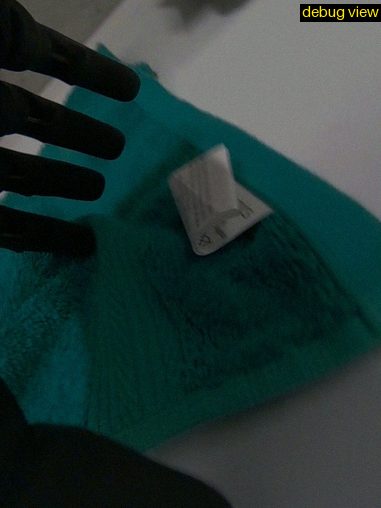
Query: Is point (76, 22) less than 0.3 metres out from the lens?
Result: no
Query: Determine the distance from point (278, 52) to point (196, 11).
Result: ~0.140 metres
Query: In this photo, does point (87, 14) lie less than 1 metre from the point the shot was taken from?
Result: yes
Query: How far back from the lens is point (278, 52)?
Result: It's 0.190 metres away.
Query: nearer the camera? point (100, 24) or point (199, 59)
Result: Point (199, 59) is closest.
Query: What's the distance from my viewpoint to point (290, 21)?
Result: 0.194 metres or so.
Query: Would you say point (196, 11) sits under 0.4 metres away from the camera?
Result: yes
